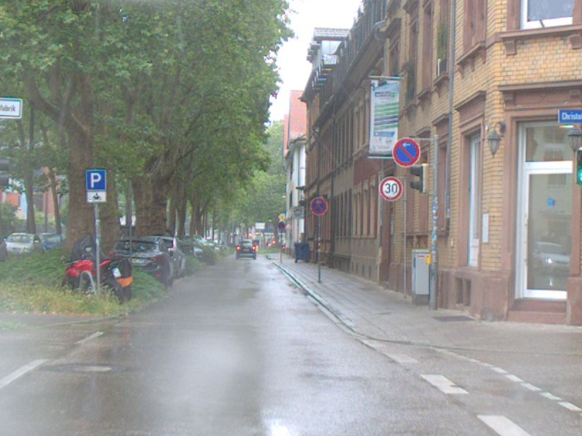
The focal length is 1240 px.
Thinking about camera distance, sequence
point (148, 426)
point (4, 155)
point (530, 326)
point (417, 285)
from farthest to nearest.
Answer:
1. point (4, 155)
2. point (417, 285)
3. point (530, 326)
4. point (148, 426)

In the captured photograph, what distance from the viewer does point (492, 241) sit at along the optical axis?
73.0 feet

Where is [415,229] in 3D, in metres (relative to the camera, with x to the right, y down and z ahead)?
(3.26, 0.29, 32.54)

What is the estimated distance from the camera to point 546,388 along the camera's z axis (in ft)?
40.8

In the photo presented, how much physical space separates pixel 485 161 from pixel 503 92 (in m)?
1.42

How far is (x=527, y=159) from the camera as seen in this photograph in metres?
27.1

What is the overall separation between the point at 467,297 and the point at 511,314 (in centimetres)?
232

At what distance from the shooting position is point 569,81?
21.1 m

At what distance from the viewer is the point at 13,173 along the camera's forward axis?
33067mm

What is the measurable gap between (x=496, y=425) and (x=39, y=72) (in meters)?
20.1

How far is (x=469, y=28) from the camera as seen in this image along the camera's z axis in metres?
25.3

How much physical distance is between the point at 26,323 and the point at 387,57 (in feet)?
66.2

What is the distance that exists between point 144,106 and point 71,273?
974 inches

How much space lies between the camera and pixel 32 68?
92.4 feet

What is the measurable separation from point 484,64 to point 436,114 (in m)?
6.26

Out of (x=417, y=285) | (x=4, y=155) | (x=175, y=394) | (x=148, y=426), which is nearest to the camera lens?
(x=148, y=426)

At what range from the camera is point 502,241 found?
22.1 m

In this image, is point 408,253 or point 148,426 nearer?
point 148,426

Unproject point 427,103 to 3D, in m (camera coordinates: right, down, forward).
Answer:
(3.43, -2.76, 31.47)

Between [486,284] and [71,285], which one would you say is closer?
[486,284]

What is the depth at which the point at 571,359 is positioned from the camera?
15888 mm

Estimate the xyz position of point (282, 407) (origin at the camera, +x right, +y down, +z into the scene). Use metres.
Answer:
(-0.08, 1.57, 10.77)

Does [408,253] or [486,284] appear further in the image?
[408,253]
